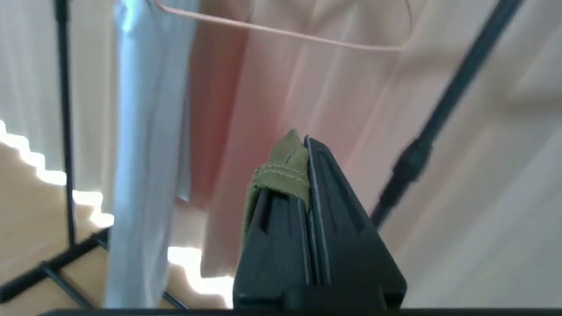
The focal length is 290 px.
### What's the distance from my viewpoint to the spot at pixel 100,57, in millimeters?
~700 mm

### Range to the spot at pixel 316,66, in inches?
~20.0 in

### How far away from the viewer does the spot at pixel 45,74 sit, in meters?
~0.753 m

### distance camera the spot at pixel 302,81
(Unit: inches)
~20.8 in

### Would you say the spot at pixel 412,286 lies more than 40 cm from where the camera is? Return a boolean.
True

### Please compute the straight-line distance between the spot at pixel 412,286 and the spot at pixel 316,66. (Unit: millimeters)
~514 mm

